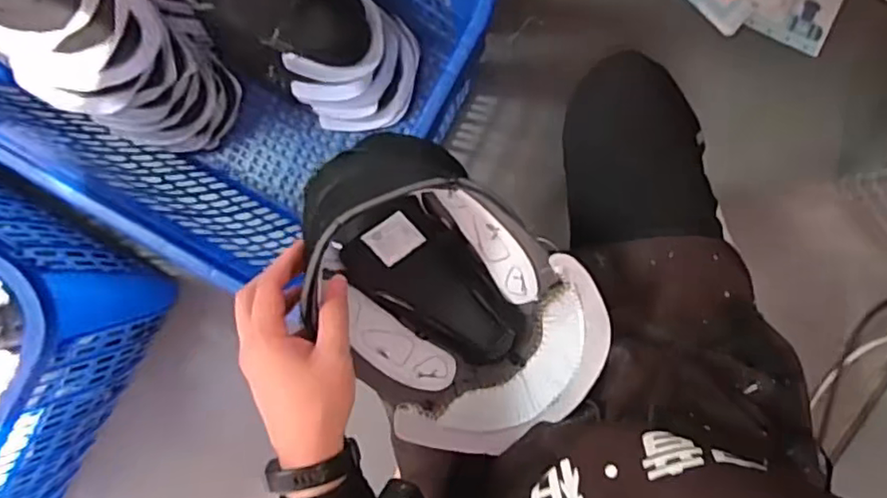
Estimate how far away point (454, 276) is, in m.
0.447
